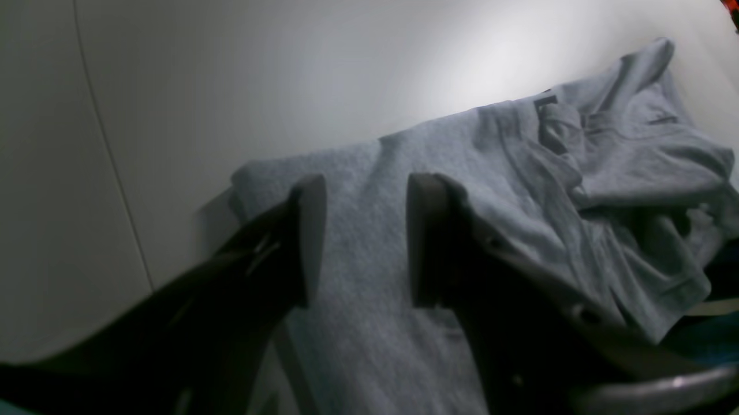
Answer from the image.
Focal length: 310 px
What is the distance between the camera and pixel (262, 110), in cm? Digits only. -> 21.6
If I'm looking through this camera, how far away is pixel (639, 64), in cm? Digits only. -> 32.7
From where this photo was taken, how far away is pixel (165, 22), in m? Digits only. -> 0.214
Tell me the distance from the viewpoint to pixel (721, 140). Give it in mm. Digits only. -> 356
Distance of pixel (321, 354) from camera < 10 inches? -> yes
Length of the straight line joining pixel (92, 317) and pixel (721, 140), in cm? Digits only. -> 59.7
